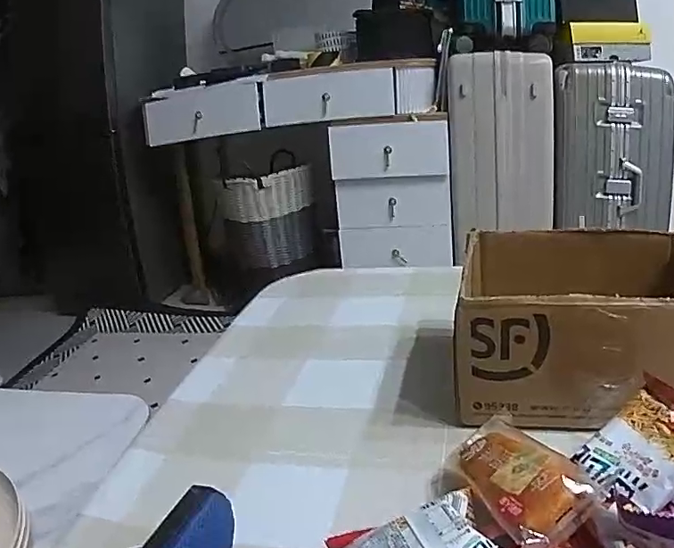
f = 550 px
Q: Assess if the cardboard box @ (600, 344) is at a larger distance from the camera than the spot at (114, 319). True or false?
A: false
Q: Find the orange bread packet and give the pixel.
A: (521, 487)
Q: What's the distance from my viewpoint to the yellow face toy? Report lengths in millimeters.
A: I can't find the yellow face toy in this picture.
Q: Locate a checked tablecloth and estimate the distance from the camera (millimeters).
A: (296, 417), 511 mm
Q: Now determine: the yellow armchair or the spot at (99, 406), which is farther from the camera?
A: I can't see the yellow armchair here.
